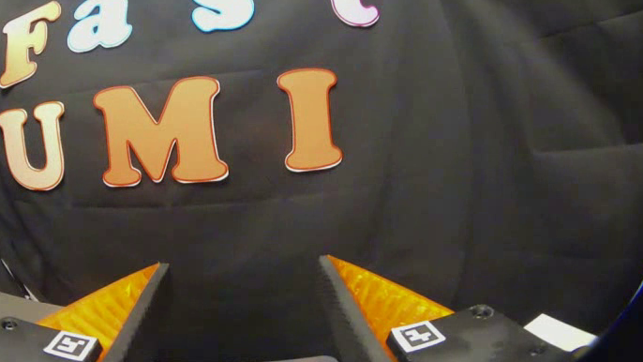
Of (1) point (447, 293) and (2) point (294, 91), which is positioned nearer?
(2) point (294, 91)

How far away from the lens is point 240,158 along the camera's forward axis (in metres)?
0.80

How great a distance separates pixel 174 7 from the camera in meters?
0.72

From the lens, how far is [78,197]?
726 mm

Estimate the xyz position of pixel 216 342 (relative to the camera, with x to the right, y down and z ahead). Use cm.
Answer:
(-31.5, 66.7, 89.6)

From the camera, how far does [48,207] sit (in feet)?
2.34

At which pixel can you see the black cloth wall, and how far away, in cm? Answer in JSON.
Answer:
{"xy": [478, 103], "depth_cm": 92.6}

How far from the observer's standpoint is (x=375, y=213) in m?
0.91

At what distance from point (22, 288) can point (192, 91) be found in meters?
1.15

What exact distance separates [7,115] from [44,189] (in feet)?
1.18

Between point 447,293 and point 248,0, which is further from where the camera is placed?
point 447,293

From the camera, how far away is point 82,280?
79.3cm

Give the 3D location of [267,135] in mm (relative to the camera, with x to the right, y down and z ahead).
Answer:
(-143, -140, 808)

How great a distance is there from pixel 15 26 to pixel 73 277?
115.2 centimetres

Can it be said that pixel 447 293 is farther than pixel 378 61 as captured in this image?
Yes

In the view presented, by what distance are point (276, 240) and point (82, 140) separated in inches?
26.59

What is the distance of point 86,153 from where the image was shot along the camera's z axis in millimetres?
708

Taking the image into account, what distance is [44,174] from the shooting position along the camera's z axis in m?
0.69
